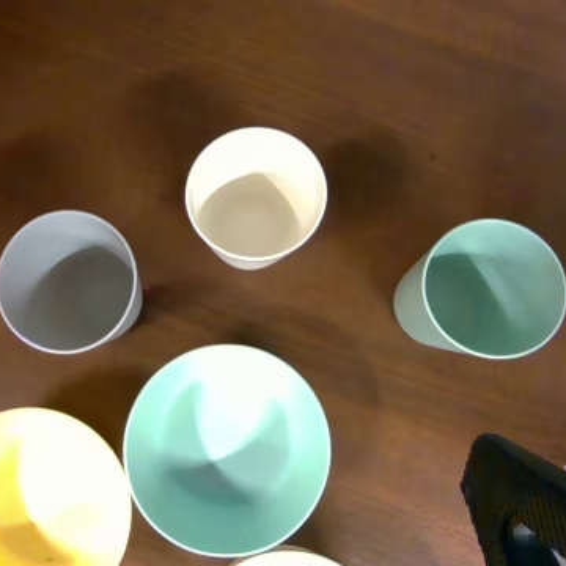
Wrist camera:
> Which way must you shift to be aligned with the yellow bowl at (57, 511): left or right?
left
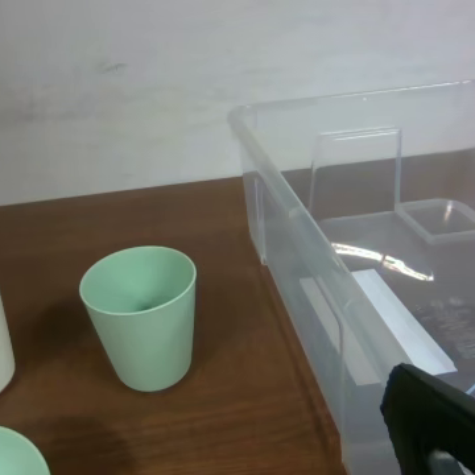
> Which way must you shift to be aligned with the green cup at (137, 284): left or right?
left
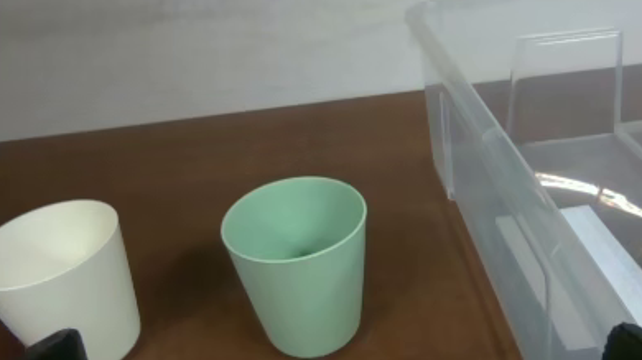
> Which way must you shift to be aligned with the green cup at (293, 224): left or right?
left
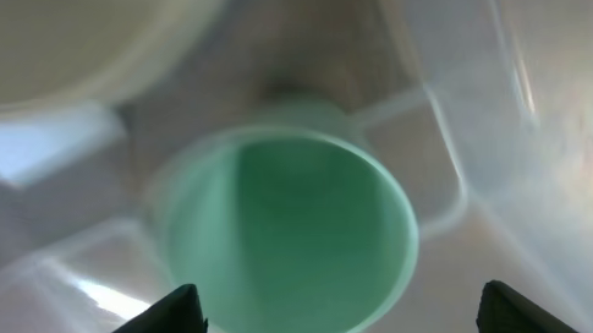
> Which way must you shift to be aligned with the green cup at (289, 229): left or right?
left
